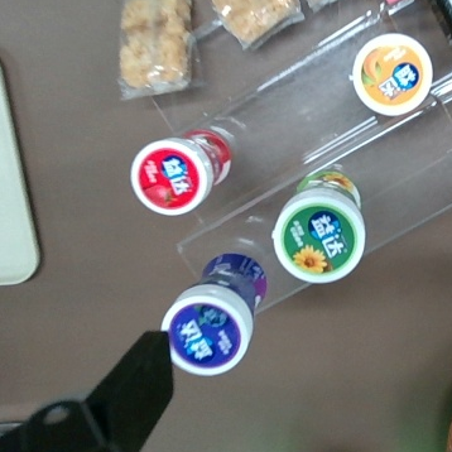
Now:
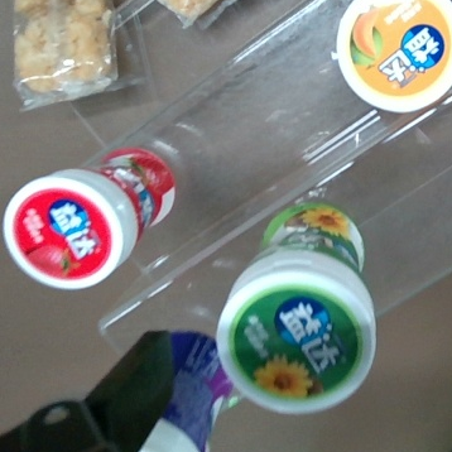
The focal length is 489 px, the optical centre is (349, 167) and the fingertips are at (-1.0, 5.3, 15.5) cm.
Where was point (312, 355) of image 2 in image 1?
[328, 246]
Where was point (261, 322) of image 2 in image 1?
[301, 224]
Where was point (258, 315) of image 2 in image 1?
[299, 220]
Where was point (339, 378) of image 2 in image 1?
[341, 262]
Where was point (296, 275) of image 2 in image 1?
[323, 199]
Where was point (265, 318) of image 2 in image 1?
[303, 222]
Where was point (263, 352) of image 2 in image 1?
[300, 243]
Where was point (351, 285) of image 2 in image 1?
[354, 209]
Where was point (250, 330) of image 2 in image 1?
[294, 229]
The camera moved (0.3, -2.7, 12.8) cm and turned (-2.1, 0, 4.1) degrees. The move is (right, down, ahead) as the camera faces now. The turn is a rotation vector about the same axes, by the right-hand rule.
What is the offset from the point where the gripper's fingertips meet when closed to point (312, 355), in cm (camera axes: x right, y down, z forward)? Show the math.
Match in image 1: (328, 246)
Lens distortion: small
Corrected for the turn = (328, 246) rotated by (2.1, 0, -4.1) degrees = (333, 229)
Disparity in y = 229 - 355 = -126 px
Pixels from centre = 229 - 167 = 62 px
Depth = (focal length * move down - pixels from centre * move ahead) / disparity = (489 * (-2.7) - 62 * 12.8) / (-126) = (-1320.3 - 793.6) / (-126) = -2113.9 / (-126) = 16.8 cm
Right of the camera = (x - centre x) * depth / focal length = (312 - 349) * 16.8 / 489 = -1.3 cm
Down from the camera = (y - centre y) * depth / focal length = (355 - 167) * 16.8 / 489 = 6.5 cm
Offset = (right, down, depth) - fingertips = (-1.3, 6.5, 16.8) - (-1.0, 5.3, 15.5) = (-0.3, 1.2, 1.3) cm
Between the fingers? maybe
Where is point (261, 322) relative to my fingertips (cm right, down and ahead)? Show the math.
Match in image 1: (301, 224)
Lens distortion: small
Corrected for the turn = (301, 224) rotated by (2.1, 0, -4.1) degrees = (305, 209)
Disparity in y = 209 - 322 = -113 px
Pixels from centre = 209 - 167 = 42 px
Depth = (focal length * move down - pixels from centre * move ahead) / disparity = (489 * (-2.7) - 42 * 12.8) / (-113) = (-1320.3 - 537.6) / (-113) = -1857.9 / (-113) = 16.4 cm
Right of the camera = (x - centre x) * depth / focal length = (261 - 349) * 16.4 / 489 = -3.0 cm
Down from the camera = (y - centre y) * depth / focal length = (322 - 167) * 16.4 / 489 = 5.2 cm
Offset = (right, down, depth) - fingertips = (-3.0, 5.2, 16.4) - (-1.0, 5.3, 15.5) = (-2.0, -0.1, 0.9) cm
Between the fingers? maybe
